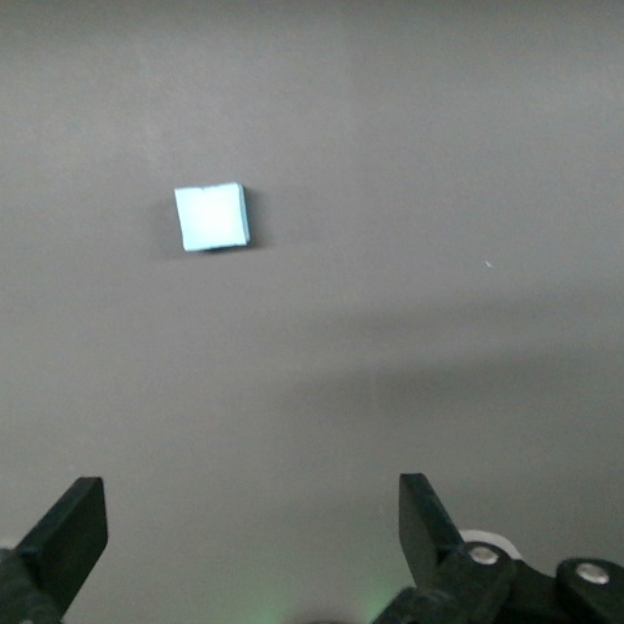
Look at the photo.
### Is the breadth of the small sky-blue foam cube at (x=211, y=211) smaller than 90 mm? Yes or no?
Yes.

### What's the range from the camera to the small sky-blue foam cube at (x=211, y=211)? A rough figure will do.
Maybe 49 cm.

